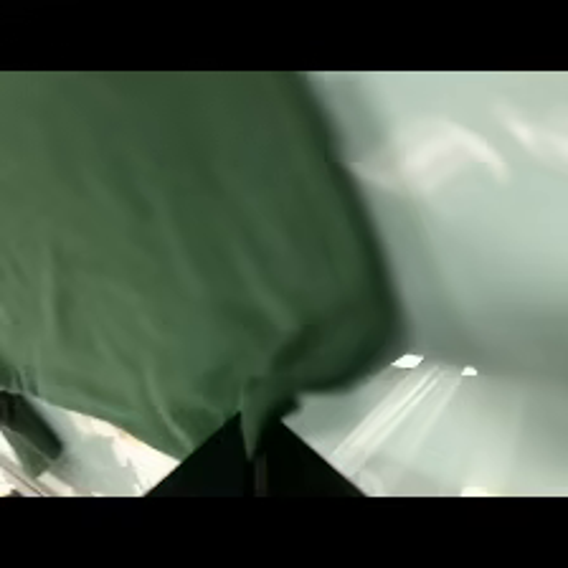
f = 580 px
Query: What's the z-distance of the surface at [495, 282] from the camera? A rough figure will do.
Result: 13 cm
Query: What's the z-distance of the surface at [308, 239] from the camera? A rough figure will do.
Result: 17 cm
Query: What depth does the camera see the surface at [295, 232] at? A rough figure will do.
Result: 17 cm
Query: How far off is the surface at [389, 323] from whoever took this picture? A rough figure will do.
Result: 16 cm
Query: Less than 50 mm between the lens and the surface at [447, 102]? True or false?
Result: false
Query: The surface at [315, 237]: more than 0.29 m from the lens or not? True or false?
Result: false
